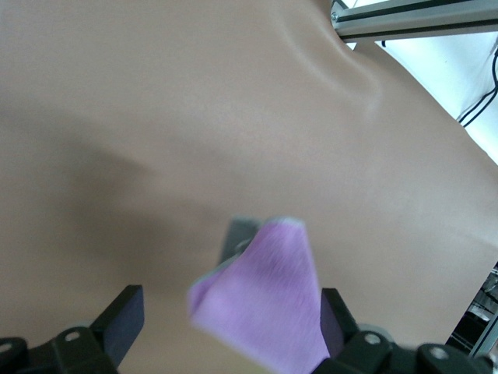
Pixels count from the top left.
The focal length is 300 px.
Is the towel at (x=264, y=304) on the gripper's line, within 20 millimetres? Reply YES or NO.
NO
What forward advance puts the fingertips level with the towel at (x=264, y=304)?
50 millimetres
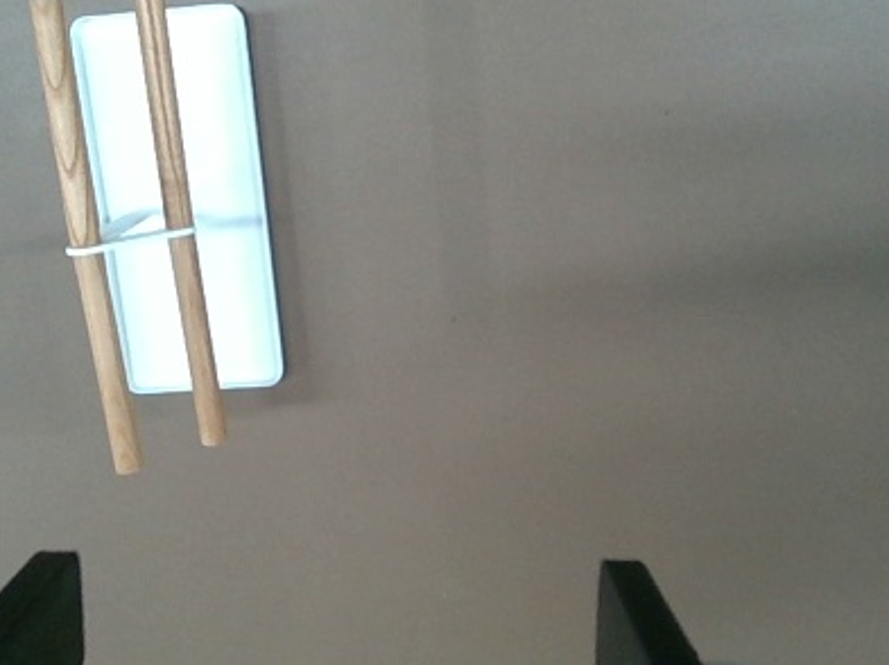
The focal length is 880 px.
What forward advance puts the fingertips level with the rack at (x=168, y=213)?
292 millimetres
